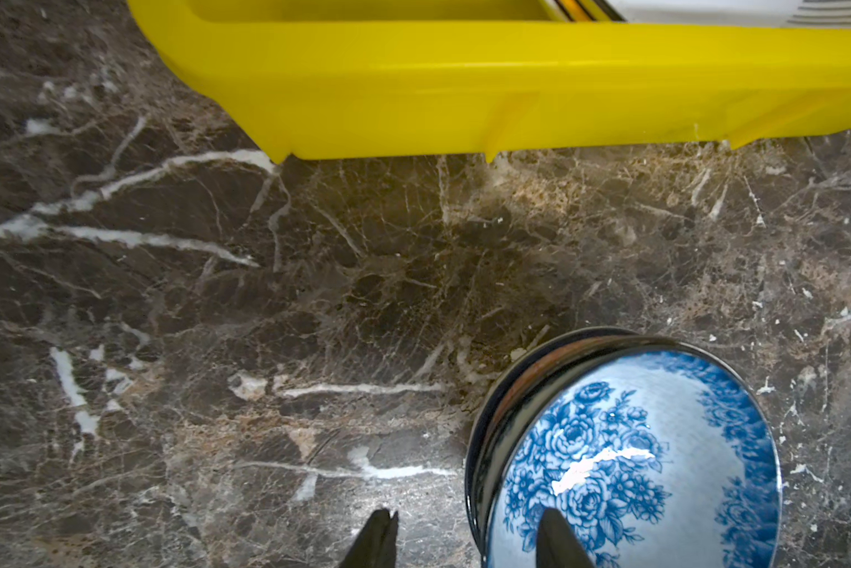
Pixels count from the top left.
1. To put the blue-floral bowl near (622, 430) where the yellow plastic bin near (342, 71) is, should it go right or left in the photo?
left
2. can you tell me if the yellow plastic bin near (342, 71) is down or up from the blue-floral bowl near (622, 430) in the picture?
up
3. Using the yellow plastic bin near (342, 71) as the baseline, is the blue-floral bowl near (622, 430) closer to the camera or farther from it?
farther
